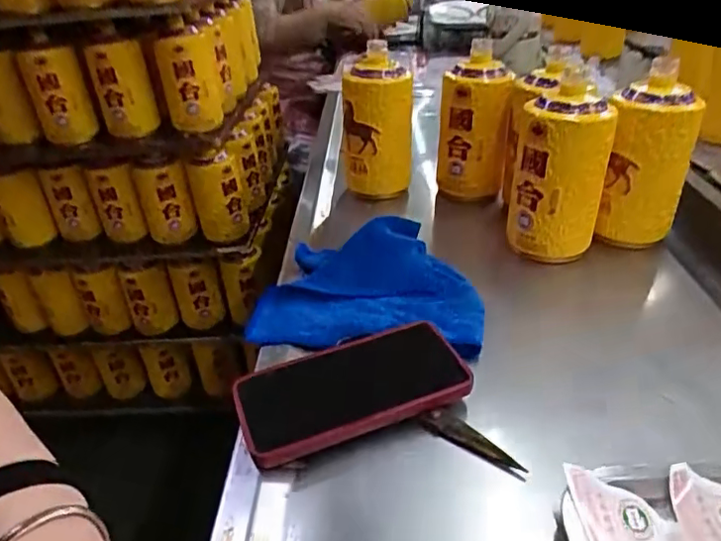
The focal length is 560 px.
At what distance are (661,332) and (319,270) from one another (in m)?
0.419

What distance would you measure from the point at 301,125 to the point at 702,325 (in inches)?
42.69

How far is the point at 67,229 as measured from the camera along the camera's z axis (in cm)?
105.9

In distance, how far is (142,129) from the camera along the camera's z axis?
939 mm

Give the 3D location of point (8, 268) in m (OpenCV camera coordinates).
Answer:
(-0.690, -0.005, 1.104)

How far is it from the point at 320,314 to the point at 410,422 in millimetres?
155

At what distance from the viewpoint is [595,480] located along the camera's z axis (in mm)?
339

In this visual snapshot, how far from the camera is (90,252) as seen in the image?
106.2cm

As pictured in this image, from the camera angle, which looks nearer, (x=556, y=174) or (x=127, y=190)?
(x=556, y=174)

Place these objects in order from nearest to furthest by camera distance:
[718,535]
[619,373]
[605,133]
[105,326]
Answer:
1. [718,535]
2. [605,133]
3. [619,373]
4. [105,326]

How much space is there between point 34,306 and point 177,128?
523mm

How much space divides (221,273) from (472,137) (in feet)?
1.887

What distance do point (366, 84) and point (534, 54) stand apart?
2.017 ft

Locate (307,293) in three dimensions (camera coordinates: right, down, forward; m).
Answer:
(-0.050, 0.022, 0.533)

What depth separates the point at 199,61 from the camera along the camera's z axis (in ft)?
3.014

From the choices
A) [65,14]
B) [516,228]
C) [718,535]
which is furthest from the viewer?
[65,14]

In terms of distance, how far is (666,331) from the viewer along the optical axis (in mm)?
668

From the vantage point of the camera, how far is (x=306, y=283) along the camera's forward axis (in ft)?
1.763

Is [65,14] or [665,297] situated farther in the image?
[65,14]

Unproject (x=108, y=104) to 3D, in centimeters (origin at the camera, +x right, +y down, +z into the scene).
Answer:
(-40.5, -26.6, 90.5)

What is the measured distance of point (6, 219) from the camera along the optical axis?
3.466 ft

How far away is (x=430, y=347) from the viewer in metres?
0.552

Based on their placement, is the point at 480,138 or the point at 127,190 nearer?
the point at 480,138
